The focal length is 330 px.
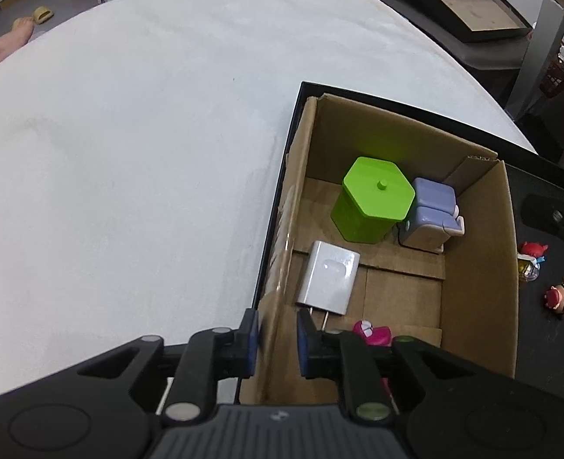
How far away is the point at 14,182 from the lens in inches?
10.29

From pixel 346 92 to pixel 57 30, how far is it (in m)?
0.499

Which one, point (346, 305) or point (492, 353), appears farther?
point (346, 305)

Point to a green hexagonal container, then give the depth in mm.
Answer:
[374, 199], 214 mm

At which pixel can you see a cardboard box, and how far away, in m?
[505,262], 0.174 m

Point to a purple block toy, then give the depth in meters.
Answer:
(433, 214), 0.222 meters

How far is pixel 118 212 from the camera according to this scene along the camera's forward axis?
10.07 inches

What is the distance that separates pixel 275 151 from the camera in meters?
0.292

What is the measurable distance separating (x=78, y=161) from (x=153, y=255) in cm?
13.9

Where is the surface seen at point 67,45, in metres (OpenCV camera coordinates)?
(-0.328, -0.285, 0.356)

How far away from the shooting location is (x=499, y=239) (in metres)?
0.184

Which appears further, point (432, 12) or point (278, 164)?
point (432, 12)

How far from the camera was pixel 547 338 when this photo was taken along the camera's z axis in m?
0.240

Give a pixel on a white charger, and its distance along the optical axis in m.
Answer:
(328, 278), 0.218 m

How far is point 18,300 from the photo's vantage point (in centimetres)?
21.4

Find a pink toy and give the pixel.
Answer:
[372,332]

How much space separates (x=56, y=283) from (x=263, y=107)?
257mm

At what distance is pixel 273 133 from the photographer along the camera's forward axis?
0.300 meters

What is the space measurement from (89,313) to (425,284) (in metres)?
0.273

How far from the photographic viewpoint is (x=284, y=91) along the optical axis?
0.326m

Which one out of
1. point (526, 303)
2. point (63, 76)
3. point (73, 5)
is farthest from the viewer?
point (73, 5)

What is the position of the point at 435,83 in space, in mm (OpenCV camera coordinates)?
(198, -189, 355)
